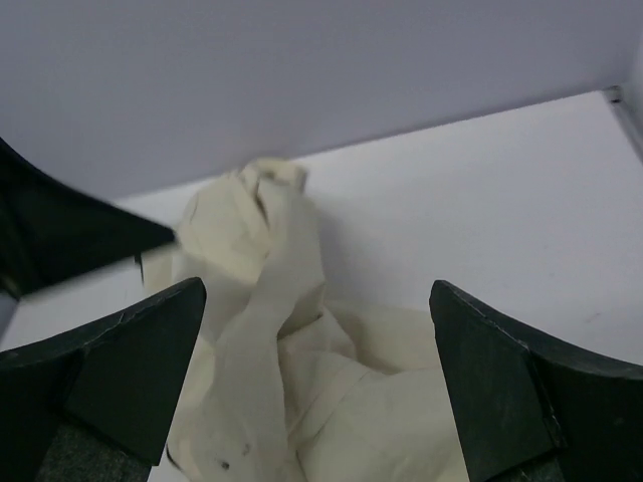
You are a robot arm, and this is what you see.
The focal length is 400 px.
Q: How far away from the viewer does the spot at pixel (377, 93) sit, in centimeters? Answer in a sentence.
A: The range from the camera to the spot at pixel (377, 93) is 62.1cm.
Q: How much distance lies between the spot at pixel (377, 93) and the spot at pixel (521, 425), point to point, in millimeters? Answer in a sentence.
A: The segment joining the spot at pixel (377, 93) and the spot at pixel (521, 425) has a length of 606mm.
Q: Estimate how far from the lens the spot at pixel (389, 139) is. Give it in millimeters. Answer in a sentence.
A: From where the picture was taken, the spot at pixel (389, 139) is about 635mm away.
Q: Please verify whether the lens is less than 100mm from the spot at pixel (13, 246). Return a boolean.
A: false
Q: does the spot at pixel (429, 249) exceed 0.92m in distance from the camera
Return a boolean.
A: false
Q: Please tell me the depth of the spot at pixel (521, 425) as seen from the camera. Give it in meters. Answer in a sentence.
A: Relative to the camera, the spot at pixel (521, 425) sits at a depth of 0.078m.
